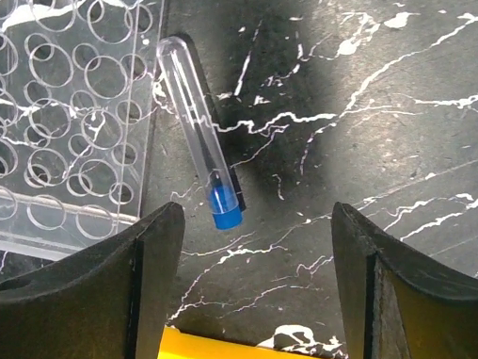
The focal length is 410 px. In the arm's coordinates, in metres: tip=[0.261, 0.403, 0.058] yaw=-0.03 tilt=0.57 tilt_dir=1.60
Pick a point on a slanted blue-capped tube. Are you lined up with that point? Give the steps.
Slanted blue-capped tube: pixel (174, 57)
Spot straight below the gripper: (261, 176)
Offset right in the picture: about -0.035 m
Offset up in the picture: about 0.052 m
Picture right, in the arm's axes = (cos(yaw), sin(yaw)) = (cos(-0.03), sin(-0.03)) = (1.000, -0.030)
Picture up, in the arm's axes = (-sin(yaw), cos(yaw)) = (0.030, 1.000)
Move = offset right * picture right + offset up * picture up = -0.035 * (1.000, -0.030) + 0.052 * (0.030, 1.000) = (-0.033, 0.053) m
Goal = tip + move = (0.261, 0.403) + (-0.033, 0.053) = (0.228, 0.456) m
Distance to move = sqrt((-0.033)^2 + 0.053^2) = 0.062 m
Lined up (within 0.02 m)? 0.062 >= 0.02, so no
